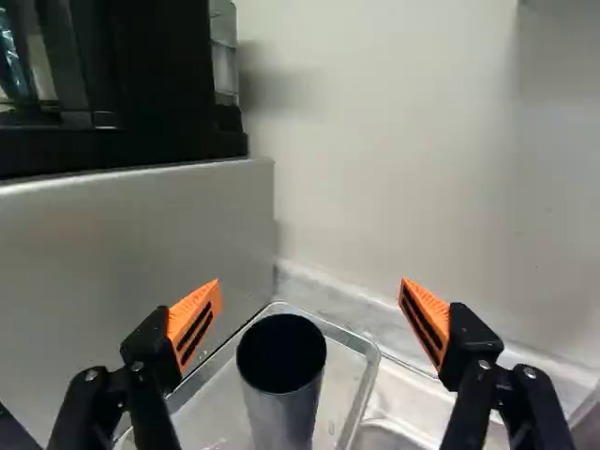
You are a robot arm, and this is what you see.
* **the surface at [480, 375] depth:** 9.8 centimetres
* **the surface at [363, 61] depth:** 31.9 centimetres
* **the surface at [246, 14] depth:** 38.0 centimetres
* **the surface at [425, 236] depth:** 35.5 centimetres
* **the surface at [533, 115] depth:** 25.2 centimetres
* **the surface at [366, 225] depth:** 39.7 centimetres
